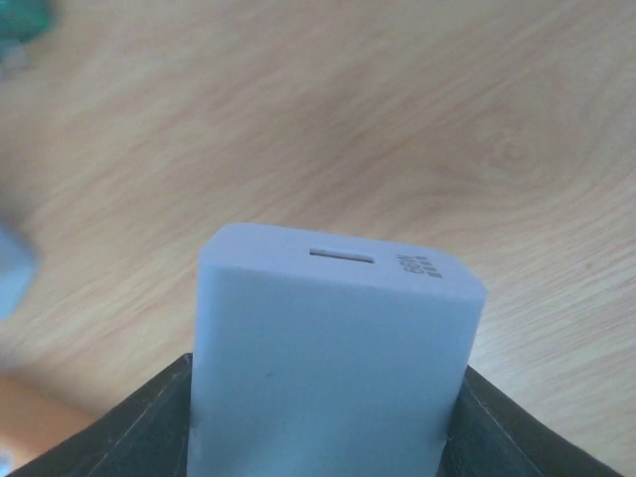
Would you say the spot at pixel (x=178, y=342) or the spot at pixel (x=403, y=294) is farther from the camera? -> spot at pixel (x=178, y=342)
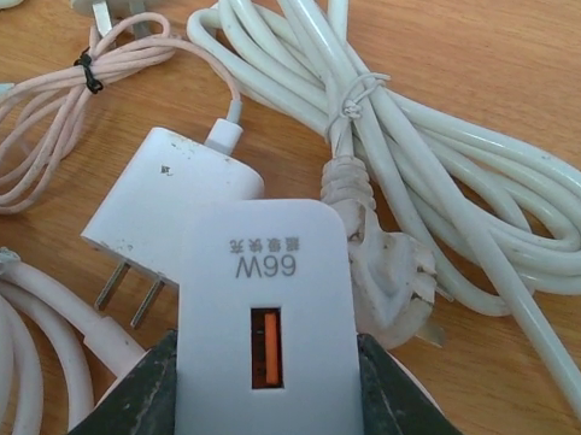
Would you say the spot at pixel (x=530, y=6) or the spot at pixel (x=358, y=247) is farther from the camera? -> spot at pixel (x=530, y=6)
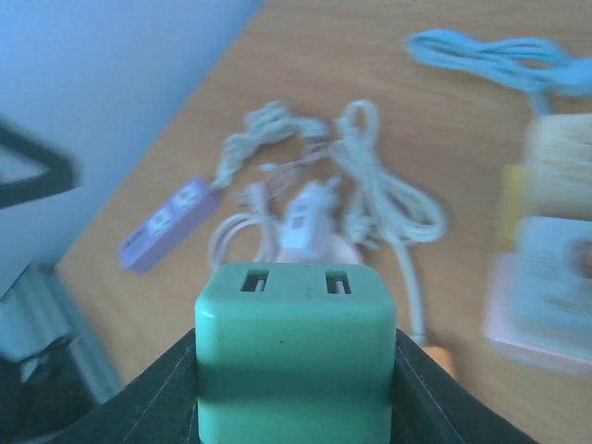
Would you say the spot at pixel (x=294, y=142) or the spot at pixel (x=323, y=385) is farther from the camera? -> spot at pixel (x=294, y=142)
